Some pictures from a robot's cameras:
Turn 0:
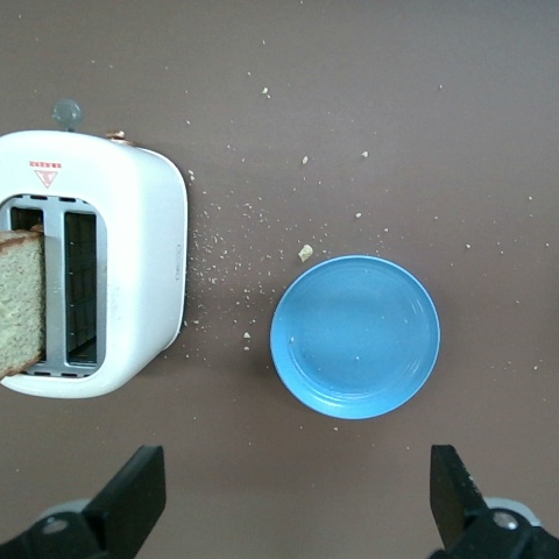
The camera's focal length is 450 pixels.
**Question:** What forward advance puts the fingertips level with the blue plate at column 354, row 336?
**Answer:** 37.9 cm

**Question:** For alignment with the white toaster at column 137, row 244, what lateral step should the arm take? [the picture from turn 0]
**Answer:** Left by 14.7 cm

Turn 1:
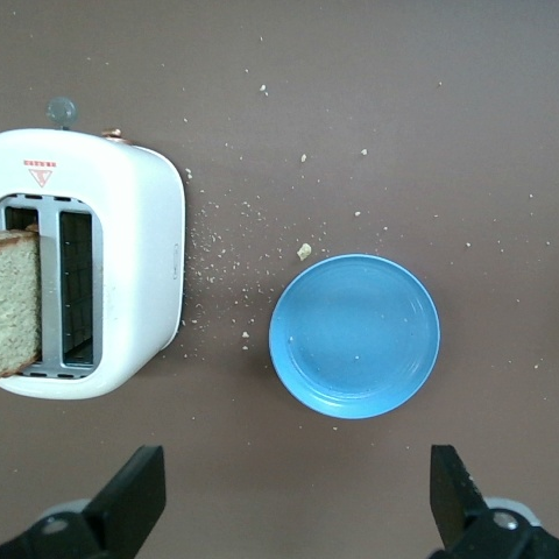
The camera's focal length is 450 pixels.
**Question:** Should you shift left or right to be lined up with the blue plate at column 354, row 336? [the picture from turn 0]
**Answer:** Right

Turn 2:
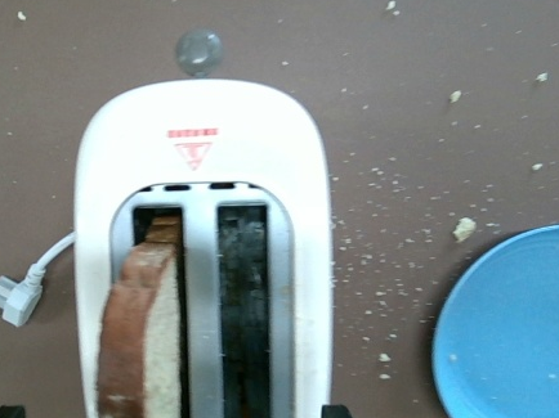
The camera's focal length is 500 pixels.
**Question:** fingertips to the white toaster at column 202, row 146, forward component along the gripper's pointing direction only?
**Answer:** 8.0 cm

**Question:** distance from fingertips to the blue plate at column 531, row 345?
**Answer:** 36.4 cm

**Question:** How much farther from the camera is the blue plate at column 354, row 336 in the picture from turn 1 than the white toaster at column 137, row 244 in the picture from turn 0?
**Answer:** 16.9 cm

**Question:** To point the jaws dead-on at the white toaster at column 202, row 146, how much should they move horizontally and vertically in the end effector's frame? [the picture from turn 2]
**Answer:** Right by 0.8 cm and up by 9.4 cm

